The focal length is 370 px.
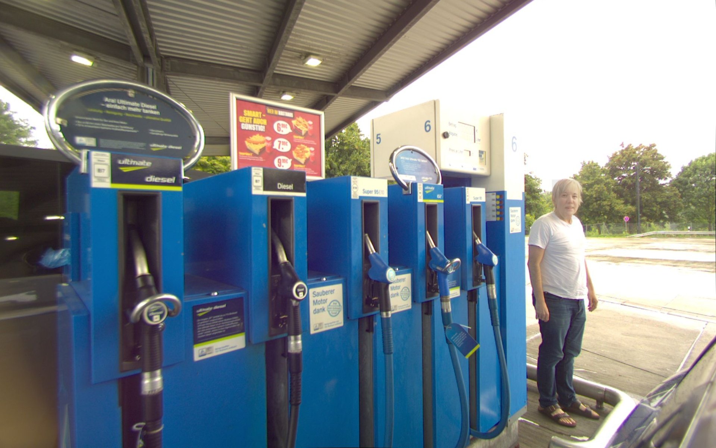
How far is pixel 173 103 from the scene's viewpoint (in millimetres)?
1019

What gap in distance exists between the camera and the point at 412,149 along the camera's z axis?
5.94 feet

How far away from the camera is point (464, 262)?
13.2 m

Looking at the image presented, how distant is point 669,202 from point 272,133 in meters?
61.9

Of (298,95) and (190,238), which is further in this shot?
(190,238)

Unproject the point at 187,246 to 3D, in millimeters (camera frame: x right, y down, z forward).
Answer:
(-1015, 158, 2274)

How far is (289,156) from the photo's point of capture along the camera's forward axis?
1626 millimetres

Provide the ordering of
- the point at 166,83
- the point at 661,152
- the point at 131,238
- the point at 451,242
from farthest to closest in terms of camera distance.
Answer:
the point at 661,152 → the point at 451,242 → the point at 131,238 → the point at 166,83

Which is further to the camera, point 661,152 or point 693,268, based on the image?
point 661,152

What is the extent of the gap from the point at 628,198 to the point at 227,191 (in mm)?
52157

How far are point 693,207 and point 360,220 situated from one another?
64.5 metres

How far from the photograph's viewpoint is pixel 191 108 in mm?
1061

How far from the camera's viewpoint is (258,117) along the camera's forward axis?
151 centimetres

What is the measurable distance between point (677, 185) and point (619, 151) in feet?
26.9

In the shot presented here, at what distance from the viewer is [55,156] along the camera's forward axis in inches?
74.3

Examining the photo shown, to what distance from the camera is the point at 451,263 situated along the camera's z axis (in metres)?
12.7

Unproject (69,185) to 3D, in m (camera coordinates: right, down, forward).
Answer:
(-1.47, -0.17, 1.92)

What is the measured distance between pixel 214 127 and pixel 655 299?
29.1 feet

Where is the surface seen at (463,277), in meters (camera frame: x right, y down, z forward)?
(2.96, 1.49, 9.95)

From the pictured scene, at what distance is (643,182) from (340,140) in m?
60.1

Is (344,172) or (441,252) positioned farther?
(441,252)

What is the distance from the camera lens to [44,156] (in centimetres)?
193

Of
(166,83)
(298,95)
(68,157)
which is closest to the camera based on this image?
(166,83)
